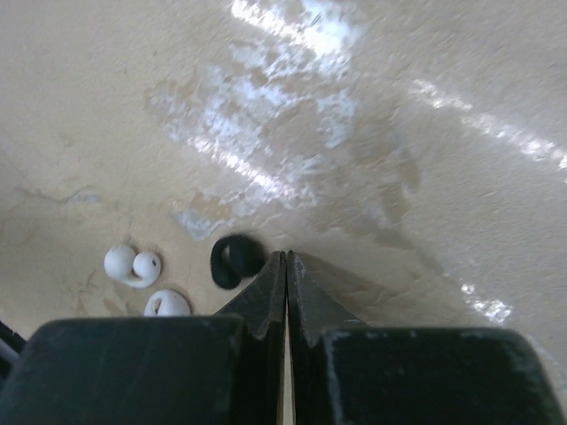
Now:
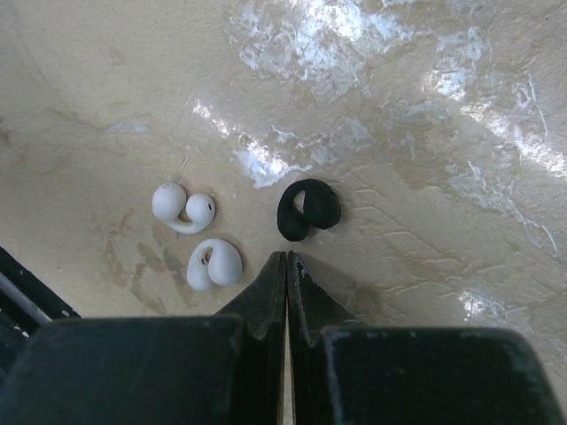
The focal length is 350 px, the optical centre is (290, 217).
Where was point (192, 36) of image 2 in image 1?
[123, 118]
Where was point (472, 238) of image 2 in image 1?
[377, 270]
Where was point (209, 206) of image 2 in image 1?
[153, 262]
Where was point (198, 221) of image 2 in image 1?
[145, 277]
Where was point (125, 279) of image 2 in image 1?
hidden
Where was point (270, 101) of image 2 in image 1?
[192, 166]
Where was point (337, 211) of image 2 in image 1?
[259, 258]
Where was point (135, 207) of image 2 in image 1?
[97, 267]
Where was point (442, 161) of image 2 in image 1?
[340, 205]
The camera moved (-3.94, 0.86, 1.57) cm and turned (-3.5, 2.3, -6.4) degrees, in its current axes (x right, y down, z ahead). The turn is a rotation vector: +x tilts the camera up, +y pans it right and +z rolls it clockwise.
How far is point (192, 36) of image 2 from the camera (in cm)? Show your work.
In image 1: (123, 118)
Lens distortion: small
Corrected for the turn = (123, 118) rotated by (3.5, -2.3, 6.4) degrees = (116, 73)
Parallax in x = 116 - 192 = -76 px
Pixels from centre = 116 - 290 = -174 px
Depth = (focal length * move right - pixels from centre * move ahead) / parallax = (350 * (-3.94) - (-174) * 1.57) / (-76) = (-1379 - (-273.18)) / (-76) = -1105.82 / (-76) = 14.6 cm
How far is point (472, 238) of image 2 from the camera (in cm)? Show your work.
In image 1: (377, 270)
Lens distortion: small
Corrected for the turn = (377, 270) rotated by (3.5, -2.3, 6.4) degrees = (356, 256)
Parallax in x = 356 - 472 = -116 px
Pixels from centre = 356 - 290 = 66 px
Depth = (focal length * move right - pixels from centre * move ahead) / parallax = (350 * (-3.94) - 66 * 1.57) / (-116) = (-1379 - 103.62) / (-116) = -1482.62 / (-116) = 12.8 cm
